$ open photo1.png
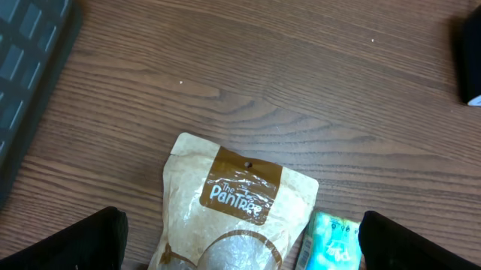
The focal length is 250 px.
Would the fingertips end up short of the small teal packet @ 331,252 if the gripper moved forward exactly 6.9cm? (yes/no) yes
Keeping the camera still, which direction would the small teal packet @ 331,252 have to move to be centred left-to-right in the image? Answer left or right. left
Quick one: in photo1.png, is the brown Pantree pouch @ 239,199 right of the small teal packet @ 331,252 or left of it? left
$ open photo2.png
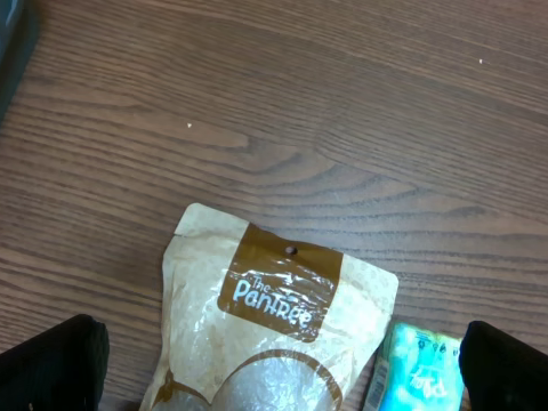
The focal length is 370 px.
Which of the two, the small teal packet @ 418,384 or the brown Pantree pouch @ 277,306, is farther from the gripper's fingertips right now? the small teal packet
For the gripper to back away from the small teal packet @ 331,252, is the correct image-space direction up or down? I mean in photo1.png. up
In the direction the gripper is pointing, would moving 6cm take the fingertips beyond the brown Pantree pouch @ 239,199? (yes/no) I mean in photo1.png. no
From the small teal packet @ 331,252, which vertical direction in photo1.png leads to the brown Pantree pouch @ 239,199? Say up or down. up
